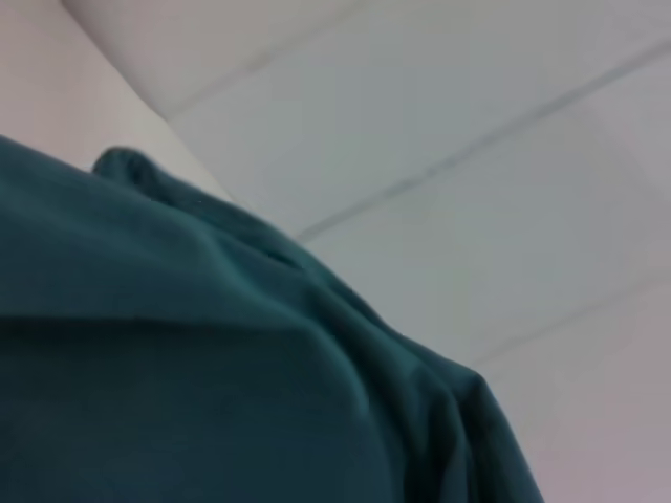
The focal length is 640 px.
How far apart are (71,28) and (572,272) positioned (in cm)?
74.9

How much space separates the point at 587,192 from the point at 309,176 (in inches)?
17.53

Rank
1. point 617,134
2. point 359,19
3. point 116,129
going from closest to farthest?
point 116,129 → point 359,19 → point 617,134

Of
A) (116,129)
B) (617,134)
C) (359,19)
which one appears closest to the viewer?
(116,129)

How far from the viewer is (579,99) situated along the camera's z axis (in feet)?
3.57

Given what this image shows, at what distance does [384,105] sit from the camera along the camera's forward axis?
100.6 cm

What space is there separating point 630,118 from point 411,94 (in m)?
0.37

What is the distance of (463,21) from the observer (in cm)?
93.8

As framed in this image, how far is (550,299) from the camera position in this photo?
37.33 inches

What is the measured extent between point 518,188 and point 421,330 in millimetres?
295

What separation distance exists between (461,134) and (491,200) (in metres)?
0.12

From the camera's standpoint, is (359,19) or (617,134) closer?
(359,19)

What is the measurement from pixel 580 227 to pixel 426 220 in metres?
0.25

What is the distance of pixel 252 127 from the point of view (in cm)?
96.3

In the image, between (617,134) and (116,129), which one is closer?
(116,129)

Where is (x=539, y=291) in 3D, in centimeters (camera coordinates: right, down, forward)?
(31.6, 5.4, 96.2)

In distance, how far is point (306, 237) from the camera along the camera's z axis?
1.17 metres

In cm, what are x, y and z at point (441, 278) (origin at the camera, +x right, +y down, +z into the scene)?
(18.5, 3.6, 104.1)

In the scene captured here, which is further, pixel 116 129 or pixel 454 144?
pixel 454 144

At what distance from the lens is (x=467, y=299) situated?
1.00m

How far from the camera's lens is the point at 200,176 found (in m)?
0.94

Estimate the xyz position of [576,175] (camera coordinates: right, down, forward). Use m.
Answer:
(0.401, -0.131, 1.042)

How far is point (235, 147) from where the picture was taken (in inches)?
38.55
